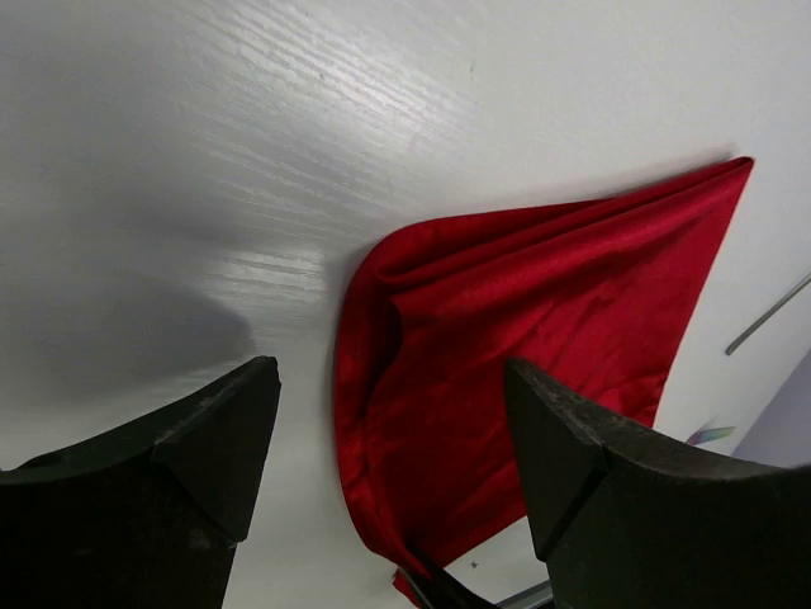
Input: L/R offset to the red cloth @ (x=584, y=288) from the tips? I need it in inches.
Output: right 3
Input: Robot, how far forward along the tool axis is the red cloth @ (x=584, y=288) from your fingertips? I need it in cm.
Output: 7
